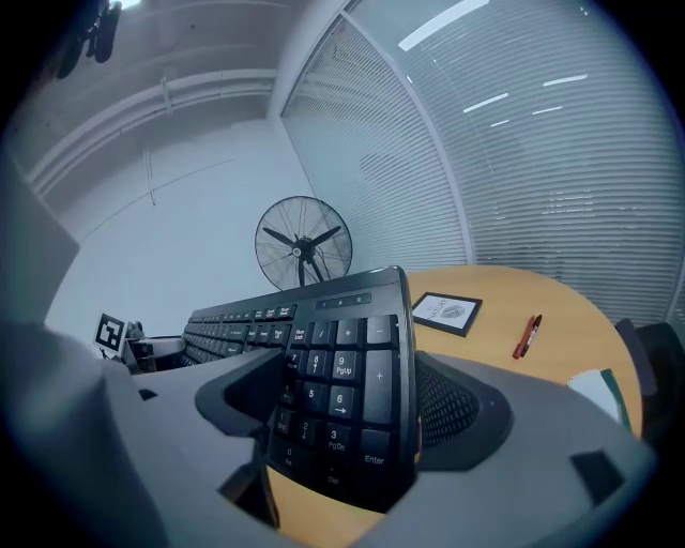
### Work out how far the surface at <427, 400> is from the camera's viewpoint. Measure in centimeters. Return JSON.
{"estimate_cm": 6.0}

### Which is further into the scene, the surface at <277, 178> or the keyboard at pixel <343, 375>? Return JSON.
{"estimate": "surface at <277, 178>"}

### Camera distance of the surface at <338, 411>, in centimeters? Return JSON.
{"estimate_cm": 6.2}

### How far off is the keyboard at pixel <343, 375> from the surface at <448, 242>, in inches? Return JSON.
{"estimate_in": 34.2}

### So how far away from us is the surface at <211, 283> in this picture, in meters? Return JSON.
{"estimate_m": 1.137}

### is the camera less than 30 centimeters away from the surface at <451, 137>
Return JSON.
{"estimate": false}

